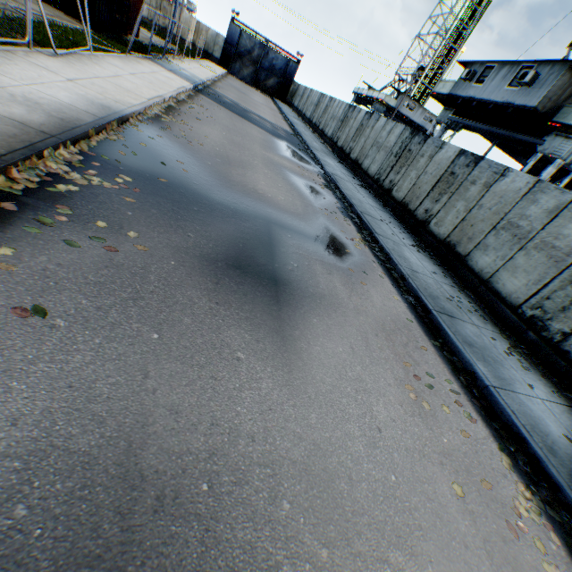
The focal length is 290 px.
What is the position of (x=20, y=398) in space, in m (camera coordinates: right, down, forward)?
(-1.88, 0.79, 2.03)

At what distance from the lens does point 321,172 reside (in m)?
14.4

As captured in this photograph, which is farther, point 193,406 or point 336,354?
point 336,354

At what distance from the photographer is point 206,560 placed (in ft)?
5.98

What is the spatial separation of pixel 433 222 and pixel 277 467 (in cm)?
1119

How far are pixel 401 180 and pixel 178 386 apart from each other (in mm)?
14188

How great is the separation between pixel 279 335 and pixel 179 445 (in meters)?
1.79

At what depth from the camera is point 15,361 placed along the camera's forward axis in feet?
7.16

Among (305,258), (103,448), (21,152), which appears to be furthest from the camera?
(305,258)

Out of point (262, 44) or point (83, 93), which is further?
point (262, 44)

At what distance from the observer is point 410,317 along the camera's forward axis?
19.8 ft

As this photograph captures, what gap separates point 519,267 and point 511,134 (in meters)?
11.3

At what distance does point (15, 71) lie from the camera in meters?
5.97

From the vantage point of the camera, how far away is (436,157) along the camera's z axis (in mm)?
12008

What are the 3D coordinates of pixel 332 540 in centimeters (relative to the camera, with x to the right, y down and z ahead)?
(37, 198, 223)

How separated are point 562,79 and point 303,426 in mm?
17774

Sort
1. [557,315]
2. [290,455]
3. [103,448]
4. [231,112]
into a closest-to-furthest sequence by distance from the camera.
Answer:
[103,448], [290,455], [557,315], [231,112]

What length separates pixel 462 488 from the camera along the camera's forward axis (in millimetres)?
3197

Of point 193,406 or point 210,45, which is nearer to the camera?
point 193,406

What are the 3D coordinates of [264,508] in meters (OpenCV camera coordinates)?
(-0.17, 1.70, 2.18)

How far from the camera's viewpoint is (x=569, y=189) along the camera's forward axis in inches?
778

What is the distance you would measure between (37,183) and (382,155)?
1613 centimetres

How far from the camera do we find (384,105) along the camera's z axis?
36875mm
